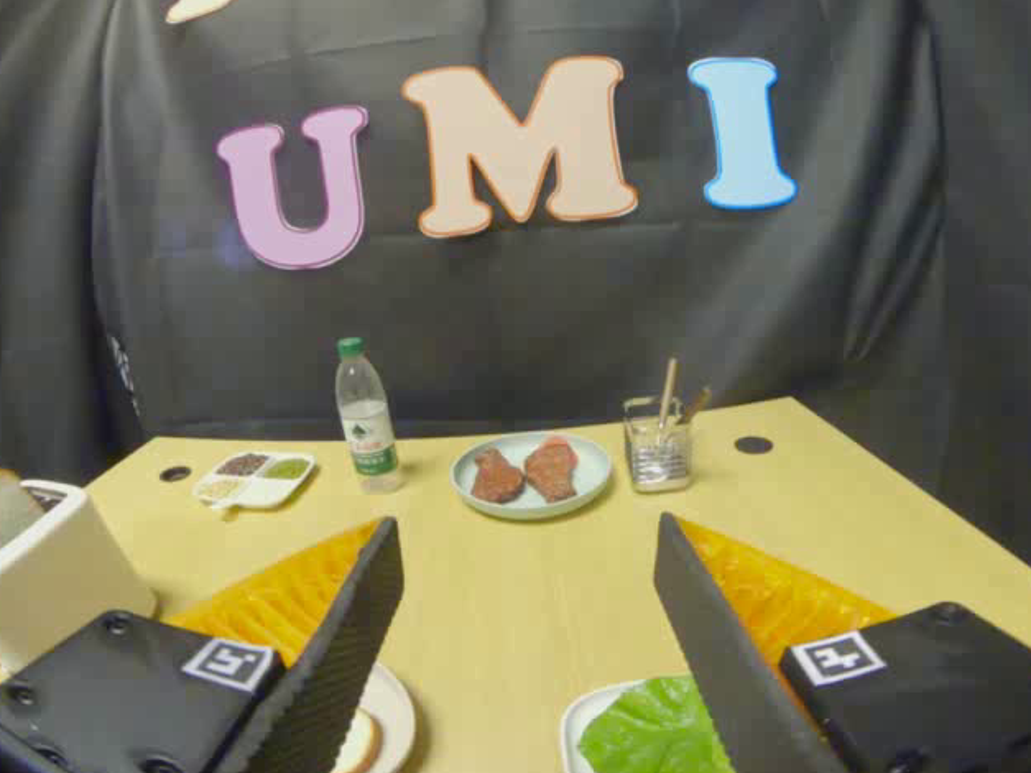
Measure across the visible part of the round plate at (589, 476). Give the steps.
Physical size: about 21.2 cm
Opposite edges: (451, 475), (610, 475)
Apparent size = 610 - 451 = 159 px
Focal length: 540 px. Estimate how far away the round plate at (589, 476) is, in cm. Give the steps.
Depth = focal length * physical size / apparent size = 540 * 21.2 / 159 = 72.0 cm
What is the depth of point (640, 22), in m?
0.823
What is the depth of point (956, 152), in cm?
78.1
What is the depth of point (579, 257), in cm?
91.3
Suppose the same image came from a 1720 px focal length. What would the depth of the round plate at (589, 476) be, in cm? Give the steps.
Depth = focal length * physical size / apparent size = 1720 * 21.2 / 159 = 229.3 cm
